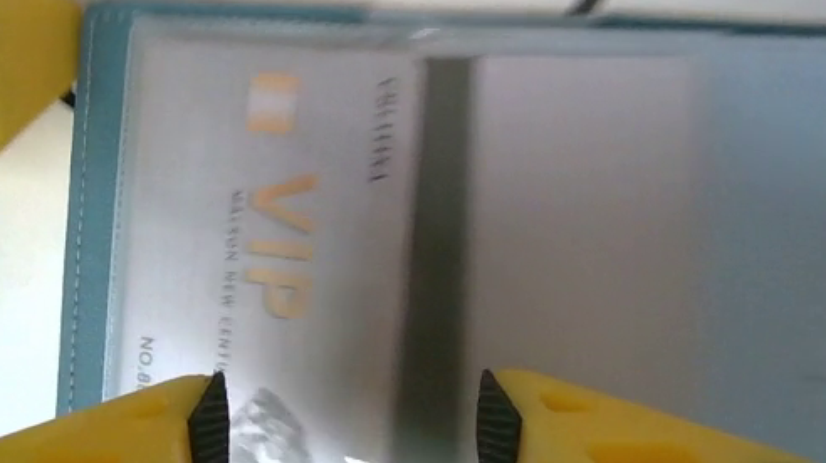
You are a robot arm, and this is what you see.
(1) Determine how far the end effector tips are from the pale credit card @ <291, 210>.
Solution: 0.048 m
